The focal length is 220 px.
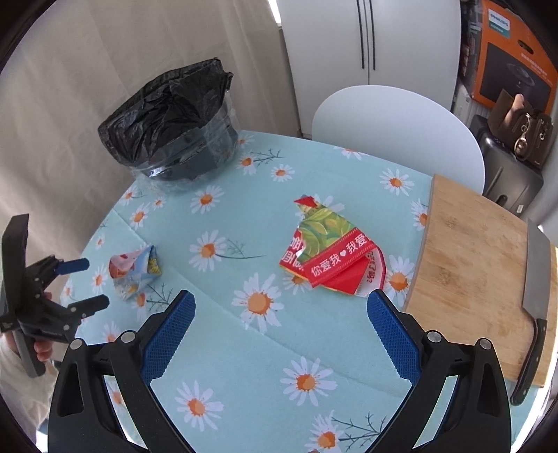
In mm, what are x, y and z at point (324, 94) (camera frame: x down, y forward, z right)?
(-866, 1136, 292)

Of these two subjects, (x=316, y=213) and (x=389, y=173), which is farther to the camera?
(x=389, y=173)

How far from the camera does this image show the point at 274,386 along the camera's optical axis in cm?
17.8

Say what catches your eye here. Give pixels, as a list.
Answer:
- black handle (530, 368)
- bamboo cutting board (481, 261)

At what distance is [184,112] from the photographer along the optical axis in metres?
0.225

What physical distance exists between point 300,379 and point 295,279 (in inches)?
4.43

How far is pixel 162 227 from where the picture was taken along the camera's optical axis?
32.7 centimetres

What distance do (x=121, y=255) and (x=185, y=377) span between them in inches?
8.73

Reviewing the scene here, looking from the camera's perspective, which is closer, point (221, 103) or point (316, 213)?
point (316, 213)

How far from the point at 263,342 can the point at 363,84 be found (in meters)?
1.308

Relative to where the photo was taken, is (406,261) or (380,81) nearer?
(406,261)

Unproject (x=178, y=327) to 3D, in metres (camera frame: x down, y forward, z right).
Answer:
(0.046, 0.087, -0.048)

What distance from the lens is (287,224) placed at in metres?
0.280

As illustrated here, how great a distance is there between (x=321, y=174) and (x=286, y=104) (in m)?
1.172

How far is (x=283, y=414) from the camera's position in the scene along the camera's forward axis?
0.524 ft

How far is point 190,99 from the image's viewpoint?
21.9cm

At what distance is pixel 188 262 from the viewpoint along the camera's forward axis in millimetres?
279

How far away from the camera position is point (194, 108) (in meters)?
0.230
